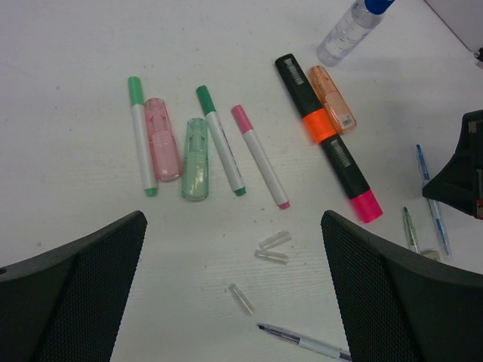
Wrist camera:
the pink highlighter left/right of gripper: left
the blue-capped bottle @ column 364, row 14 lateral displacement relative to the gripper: 0.119 metres to the right
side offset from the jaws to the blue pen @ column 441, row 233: 0.248 metres to the right
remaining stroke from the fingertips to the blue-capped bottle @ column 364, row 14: 0.213 metres
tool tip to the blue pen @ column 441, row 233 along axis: 0.109 metres
